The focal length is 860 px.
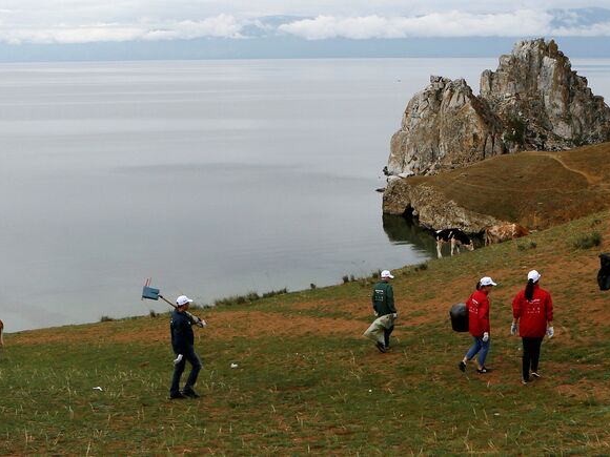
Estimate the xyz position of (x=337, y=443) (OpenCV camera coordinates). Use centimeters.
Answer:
(57, 385, 1527)

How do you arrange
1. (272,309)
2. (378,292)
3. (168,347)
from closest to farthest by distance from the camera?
1. (378,292)
2. (168,347)
3. (272,309)

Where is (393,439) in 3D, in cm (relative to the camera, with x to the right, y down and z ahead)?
(160, 380, 1533)

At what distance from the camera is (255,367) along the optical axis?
2299 cm

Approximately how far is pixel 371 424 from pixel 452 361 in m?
4.98

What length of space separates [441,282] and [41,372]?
15.9m

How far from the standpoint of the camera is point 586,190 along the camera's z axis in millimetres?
65251

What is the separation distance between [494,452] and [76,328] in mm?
24126

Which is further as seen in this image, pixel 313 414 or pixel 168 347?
pixel 168 347

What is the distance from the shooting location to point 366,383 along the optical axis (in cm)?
1981

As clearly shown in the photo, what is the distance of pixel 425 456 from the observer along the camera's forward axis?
46.0ft

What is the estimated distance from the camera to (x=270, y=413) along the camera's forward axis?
1793 cm

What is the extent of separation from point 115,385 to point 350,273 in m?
33.9

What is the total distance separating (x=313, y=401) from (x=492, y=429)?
4.50 metres

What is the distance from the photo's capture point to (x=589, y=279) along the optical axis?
2731 centimetres

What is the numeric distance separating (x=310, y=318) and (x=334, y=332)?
3.40m

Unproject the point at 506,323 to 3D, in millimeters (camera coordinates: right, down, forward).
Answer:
(5734, 2695, 24262)

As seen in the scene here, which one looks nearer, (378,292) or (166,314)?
(378,292)

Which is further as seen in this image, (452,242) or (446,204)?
(446,204)

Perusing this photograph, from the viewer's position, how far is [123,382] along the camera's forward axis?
21256mm

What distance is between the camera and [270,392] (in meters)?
19.8

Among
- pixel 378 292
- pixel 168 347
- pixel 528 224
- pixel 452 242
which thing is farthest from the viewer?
pixel 528 224

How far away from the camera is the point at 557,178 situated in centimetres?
6846
